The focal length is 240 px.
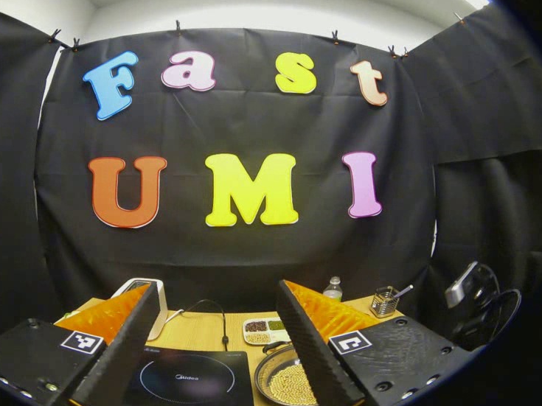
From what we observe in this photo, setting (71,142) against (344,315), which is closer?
(344,315)

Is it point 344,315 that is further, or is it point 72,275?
point 72,275

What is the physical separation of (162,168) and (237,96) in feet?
1.373

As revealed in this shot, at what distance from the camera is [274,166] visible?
33.40 inches

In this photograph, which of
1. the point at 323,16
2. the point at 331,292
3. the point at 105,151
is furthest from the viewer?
the point at 323,16

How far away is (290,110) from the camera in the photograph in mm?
847

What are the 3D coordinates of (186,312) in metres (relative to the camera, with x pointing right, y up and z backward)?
(-0.277, -0.453, -0.719)

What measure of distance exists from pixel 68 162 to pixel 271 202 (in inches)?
32.87

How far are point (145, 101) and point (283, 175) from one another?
623 mm

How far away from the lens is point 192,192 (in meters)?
0.793

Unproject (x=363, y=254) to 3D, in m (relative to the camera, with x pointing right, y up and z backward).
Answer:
(0.404, -0.253, -0.947)

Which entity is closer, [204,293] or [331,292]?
[331,292]

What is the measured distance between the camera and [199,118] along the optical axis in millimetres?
782

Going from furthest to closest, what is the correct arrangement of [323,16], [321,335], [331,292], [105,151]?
[323,16] → [105,151] → [331,292] → [321,335]

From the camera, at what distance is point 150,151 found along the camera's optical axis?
75.4cm

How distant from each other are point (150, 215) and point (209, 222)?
8.58 inches

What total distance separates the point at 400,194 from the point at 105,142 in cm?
127.6

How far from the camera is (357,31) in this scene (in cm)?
95.6

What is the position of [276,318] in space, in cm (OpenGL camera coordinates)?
(3.6, -44.3, -71.3)

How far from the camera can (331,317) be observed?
0.106 meters

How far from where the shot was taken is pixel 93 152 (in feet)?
2.299

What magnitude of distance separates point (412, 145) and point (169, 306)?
1333mm

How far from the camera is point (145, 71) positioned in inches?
28.19
